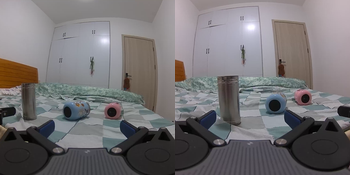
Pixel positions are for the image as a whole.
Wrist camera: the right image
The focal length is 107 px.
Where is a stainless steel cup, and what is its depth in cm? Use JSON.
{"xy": [229, 100], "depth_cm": 29.5}
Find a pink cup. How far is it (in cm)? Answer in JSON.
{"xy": [303, 97], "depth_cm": 48.9}
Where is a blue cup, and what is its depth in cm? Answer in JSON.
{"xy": [275, 104], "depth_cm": 39.1}
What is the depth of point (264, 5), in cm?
234.5
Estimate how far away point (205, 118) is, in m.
0.112
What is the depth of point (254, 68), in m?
2.373
